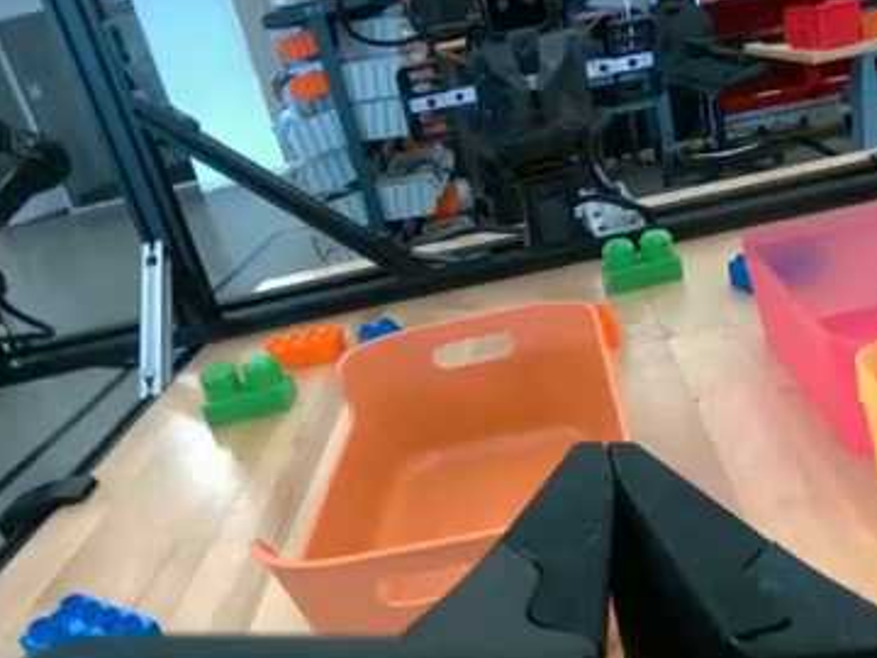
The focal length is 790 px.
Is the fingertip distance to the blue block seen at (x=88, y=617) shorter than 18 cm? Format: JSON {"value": false}
